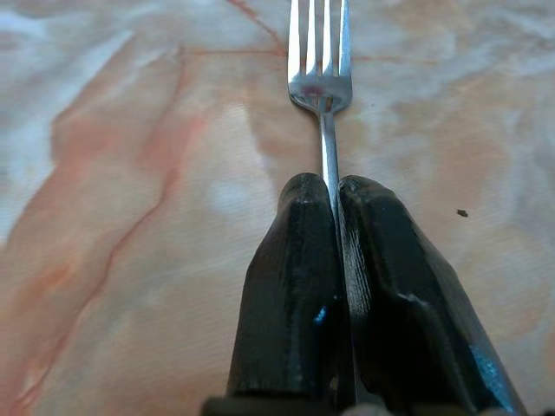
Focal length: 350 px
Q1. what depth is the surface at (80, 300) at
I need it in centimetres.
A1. roughly 9.4 cm

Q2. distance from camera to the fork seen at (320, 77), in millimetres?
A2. roughly 141 mm

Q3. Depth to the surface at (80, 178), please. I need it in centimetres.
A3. roughly 11.3 cm

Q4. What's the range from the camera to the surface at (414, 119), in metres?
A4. roughly 0.128 m

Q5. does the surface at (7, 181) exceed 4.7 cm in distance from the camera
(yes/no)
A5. yes

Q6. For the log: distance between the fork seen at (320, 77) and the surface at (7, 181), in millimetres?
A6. roughly 117 mm

